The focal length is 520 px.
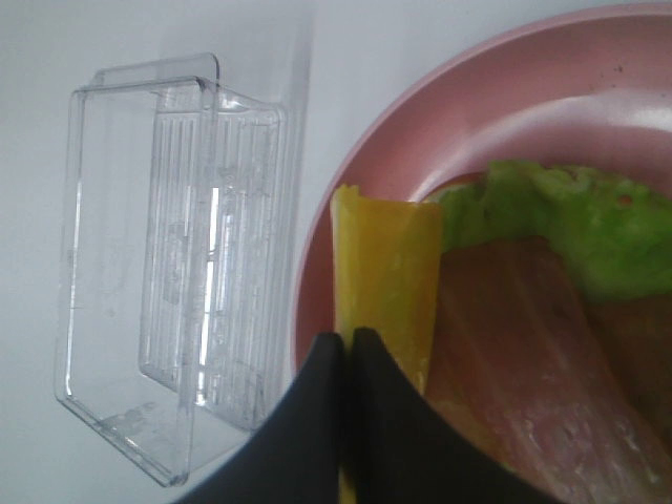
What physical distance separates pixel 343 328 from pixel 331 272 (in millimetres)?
84

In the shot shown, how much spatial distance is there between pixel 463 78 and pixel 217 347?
0.197 m

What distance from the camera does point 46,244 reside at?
18.43 inches

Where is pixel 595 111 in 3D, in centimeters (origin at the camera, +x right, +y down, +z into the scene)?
(7.9, -3.7, 16.2)

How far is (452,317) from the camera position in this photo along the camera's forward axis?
0.167 m

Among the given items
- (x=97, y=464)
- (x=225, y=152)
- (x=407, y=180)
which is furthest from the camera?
(x=97, y=464)

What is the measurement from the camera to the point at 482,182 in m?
0.166

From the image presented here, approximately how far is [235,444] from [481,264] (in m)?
0.187

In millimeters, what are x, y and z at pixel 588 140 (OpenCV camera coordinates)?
(78, -29, 164)

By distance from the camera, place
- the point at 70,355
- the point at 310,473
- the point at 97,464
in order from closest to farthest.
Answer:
the point at 310,473
the point at 70,355
the point at 97,464

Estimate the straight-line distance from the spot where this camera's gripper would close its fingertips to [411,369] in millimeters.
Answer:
44

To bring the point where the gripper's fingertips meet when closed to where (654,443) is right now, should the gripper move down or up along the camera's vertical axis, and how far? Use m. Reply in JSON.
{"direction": "down", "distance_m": 0.020}

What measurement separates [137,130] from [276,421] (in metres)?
0.305

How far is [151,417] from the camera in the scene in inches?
11.70

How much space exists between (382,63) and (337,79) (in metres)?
0.026

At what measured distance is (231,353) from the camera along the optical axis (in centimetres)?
28.5

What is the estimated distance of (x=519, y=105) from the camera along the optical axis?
6.85 inches

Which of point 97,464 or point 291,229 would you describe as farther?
point 97,464

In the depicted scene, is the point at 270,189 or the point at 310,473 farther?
the point at 270,189

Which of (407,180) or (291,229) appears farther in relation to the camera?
(291,229)

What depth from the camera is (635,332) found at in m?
0.132

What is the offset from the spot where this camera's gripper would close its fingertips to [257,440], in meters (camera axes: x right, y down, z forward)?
(-0.012, -0.001, -0.044)

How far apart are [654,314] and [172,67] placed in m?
0.215

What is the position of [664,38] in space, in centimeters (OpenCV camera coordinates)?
(8.5, -5.1, 13.8)

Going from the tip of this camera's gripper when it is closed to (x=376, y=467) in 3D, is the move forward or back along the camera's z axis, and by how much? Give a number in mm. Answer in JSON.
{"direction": "back", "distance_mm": 49}

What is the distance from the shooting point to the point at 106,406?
1.029 ft

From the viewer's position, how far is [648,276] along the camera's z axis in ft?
0.431
